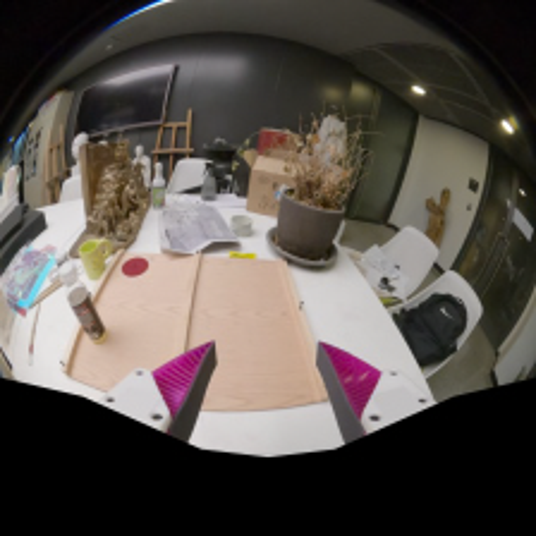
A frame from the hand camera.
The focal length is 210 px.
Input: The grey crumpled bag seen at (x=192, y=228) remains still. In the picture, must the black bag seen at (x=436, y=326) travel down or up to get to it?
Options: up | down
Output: up
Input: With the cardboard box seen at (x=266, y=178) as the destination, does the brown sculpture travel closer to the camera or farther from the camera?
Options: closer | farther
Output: farther
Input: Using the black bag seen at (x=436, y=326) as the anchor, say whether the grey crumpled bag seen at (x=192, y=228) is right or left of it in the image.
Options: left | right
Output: left
